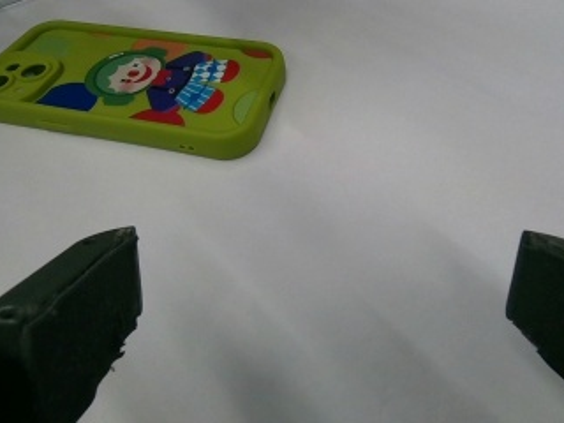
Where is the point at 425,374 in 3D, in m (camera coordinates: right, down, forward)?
(0.044, 0.050, 0.116)

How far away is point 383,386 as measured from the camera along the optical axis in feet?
0.378

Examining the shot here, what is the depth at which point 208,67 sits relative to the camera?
0.194 m

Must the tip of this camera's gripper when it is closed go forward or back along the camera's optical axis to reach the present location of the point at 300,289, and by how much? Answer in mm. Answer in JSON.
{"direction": "forward", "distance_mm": 22}

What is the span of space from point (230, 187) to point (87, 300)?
102mm

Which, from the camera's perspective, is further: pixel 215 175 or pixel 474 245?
pixel 215 175

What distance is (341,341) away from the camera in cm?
12.4

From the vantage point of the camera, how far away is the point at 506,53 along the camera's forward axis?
209 millimetres

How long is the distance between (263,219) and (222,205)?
0.019 m

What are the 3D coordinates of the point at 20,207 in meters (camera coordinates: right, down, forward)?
(-0.111, -0.002, 0.162)

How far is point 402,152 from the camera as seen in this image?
170mm

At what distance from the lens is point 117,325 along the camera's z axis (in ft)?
0.241

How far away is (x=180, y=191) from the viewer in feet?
0.534

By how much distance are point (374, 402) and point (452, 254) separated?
0.197 ft

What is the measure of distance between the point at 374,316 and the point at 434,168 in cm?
7.3

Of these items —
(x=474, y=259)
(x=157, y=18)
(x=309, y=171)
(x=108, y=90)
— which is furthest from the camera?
(x=157, y=18)

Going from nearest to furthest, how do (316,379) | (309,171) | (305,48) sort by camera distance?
(316,379) → (309,171) → (305,48)

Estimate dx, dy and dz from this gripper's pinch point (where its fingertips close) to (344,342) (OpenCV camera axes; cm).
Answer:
(1.0, 3.6, 1.1)

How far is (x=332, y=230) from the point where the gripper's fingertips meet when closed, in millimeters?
37

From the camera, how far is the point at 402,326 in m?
0.125

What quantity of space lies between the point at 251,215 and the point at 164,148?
5.6 cm

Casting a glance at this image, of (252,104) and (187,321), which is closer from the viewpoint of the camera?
(187,321)

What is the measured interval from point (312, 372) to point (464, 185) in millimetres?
98

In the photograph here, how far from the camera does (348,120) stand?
18.3cm

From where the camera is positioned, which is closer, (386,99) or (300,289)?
(300,289)

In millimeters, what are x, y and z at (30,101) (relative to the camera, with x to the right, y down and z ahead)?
(-121, -53, 185)

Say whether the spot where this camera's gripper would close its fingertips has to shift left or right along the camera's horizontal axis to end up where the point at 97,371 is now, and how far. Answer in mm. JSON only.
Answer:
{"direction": "left", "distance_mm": 43}
